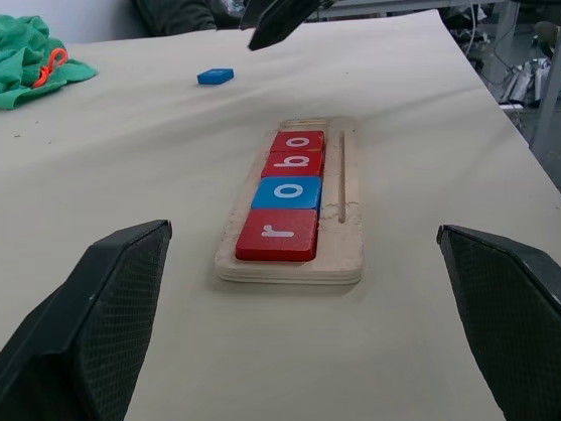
Query: Say whether the spot at pixel (297, 113) is located less than 20cm from the camera that shot this. Yes or no?
Result: no
Query: depth of the spot at pixel (374, 144)
In cm, please. Answer in a sentence.
Result: In this image, the depth of the spot at pixel (374, 144) is roughly 26.4cm.
Query: whats closer to the camera the spot at pixel (544, 311) or the spot at pixel (173, 168)
Answer in a sentence.
Result: The spot at pixel (544, 311) and the spot at pixel (173, 168) differ in depth, and the closer of them is the spot at pixel (544, 311).
Query: how far apart the spot at pixel (535, 298) and the spot at pixel (442, 33)
In cm, please. Answer in a sentence.
Result: The Euclidean distance from the spot at pixel (535, 298) to the spot at pixel (442, 33) measures 55.1cm.
Query: Checking: how far is the spot at pixel (442, 33) from my camera right now? In cm, please. Answer in a sentence.
Result: Measured from the camera, the spot at pixel (442, 33) is 52.5cm away.
Query: From where this photo was taken, how far away is the spot at pixel (535, 298)? In cm, please. Answer in a sentence.
Result: The distance between the camera and the spot at pixel (535, 298) comes out to 6.6cm.
